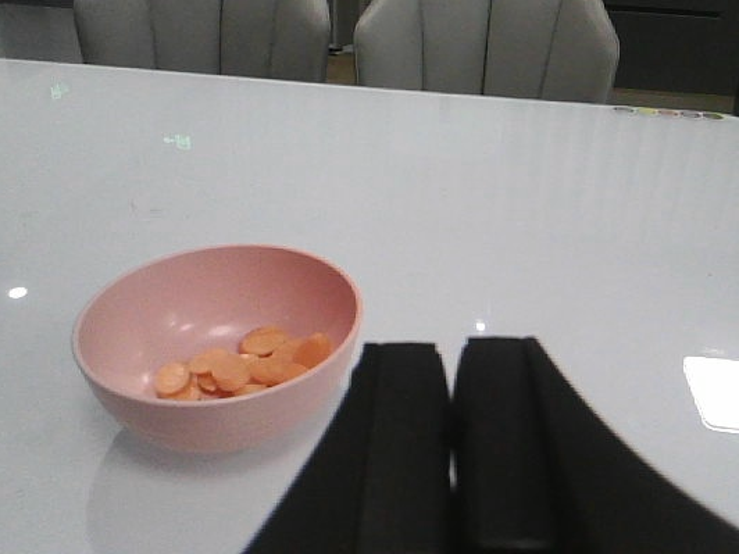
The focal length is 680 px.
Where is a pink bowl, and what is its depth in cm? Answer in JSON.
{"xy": [191, 303], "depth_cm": 38.0}
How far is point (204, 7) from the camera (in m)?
1.382
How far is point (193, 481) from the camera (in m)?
0.317
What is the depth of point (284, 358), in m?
0.371
